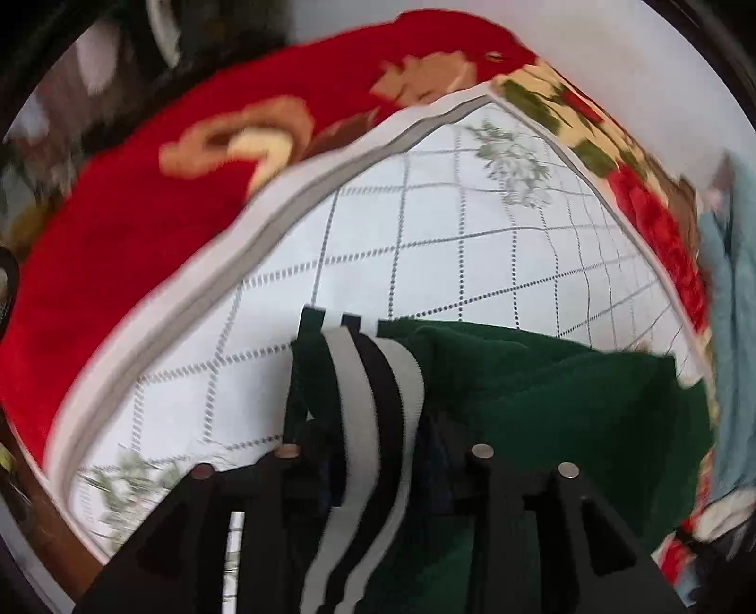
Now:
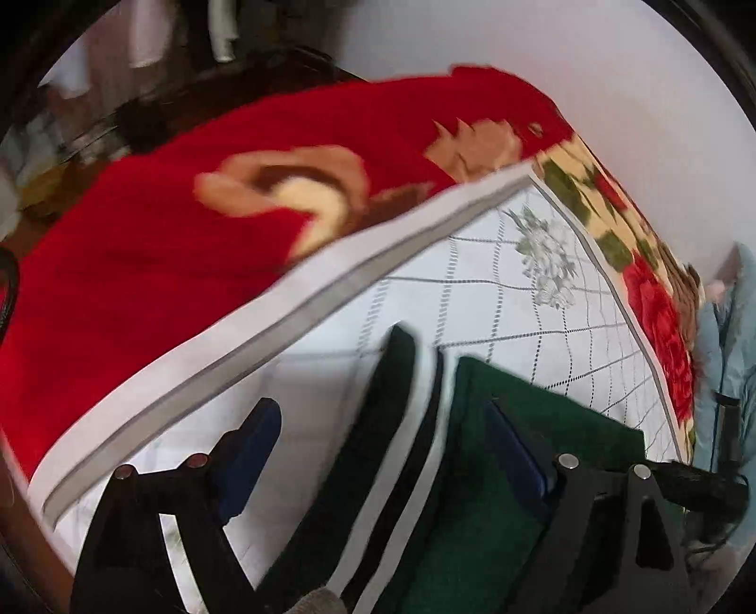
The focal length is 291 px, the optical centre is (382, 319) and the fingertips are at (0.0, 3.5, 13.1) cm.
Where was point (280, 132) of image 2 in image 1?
[229, 98]
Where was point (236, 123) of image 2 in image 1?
[188, 101]
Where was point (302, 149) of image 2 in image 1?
[250, 106]
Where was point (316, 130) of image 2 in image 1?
[261, 89]
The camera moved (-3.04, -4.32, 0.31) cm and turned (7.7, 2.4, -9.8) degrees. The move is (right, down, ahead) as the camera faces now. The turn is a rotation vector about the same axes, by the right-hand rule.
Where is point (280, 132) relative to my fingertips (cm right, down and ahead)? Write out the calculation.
Match in image 1: (229, 98)
Lens distortion: too large to triangulate
Depth by eye ≈ 21.9 cm
Right of the camera ≈ -9.6 cm
Down from the camera ≈ -17.6 cm
From the fingertips = (right, down, depth) − fingertips = (-9.6, -17.6, 21.9) − (0.0, 3.5, 13.1) = (-9.6, -21.1, 8.8) cm
Would closing now pinch that exact spot? no
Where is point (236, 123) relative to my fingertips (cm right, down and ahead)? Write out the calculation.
Match in image 1: (188, 101)
Lens distortion: too large to triangulate
Depth by eye ≈ 20.2 cm
Right of the camera ≈ -13.8 cm
Down from the camera ≈ -18.6 cm
From the fingertips = (right, down, depth) − fingertips = (-13.8, -18.6, 20.2) − (0.0, 3.5, 13.1) = (-13.8, -22.1, 7.1) cm
Would closing now pinch that exact spot? no
